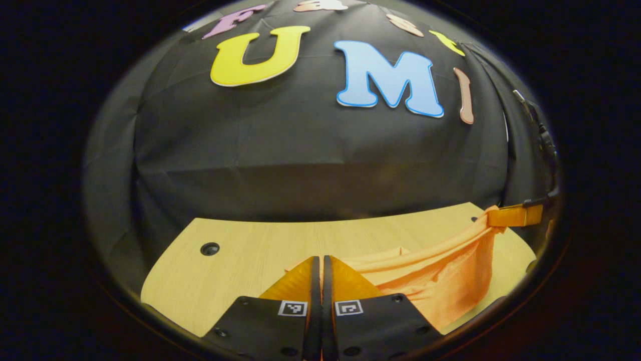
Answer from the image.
distance camera point (200, 239)
Report lengths in millimetres.
I'd estimate 324 mm.
From the camera's point of view, which is nearer: point (233, 104) or point (434, 204)?
Should be point (233, 104).
What's the camera's distance to point (288, 199)? Report lengths in millimetres.
The camera is 438 mm from point (288, 199).
How far back from the lens is point (380, 99)? Report lengths in millimetres.
Point (380, 99) sits about 362 mm away.
